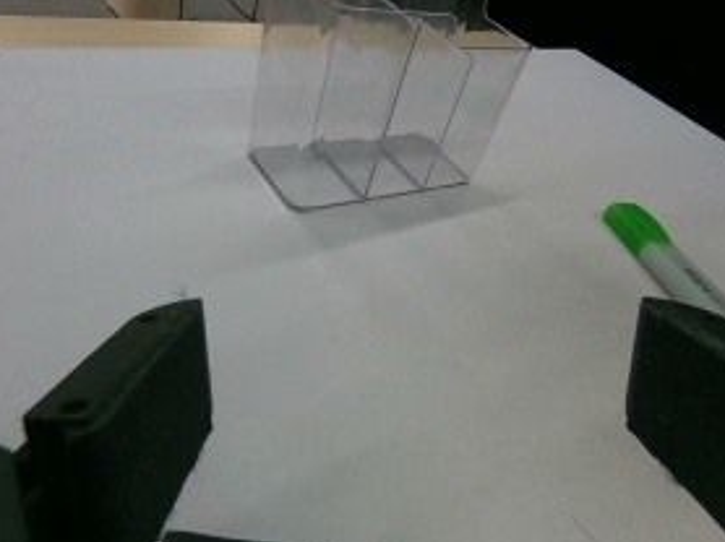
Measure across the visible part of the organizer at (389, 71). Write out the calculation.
True size ≈ 13.4 cm
Opposite edges: (256, 92), (509, 92)
Size in the image = 509 - 256 = 253 px
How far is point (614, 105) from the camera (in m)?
0.54
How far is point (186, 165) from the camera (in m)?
0.29
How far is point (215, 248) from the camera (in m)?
0.25
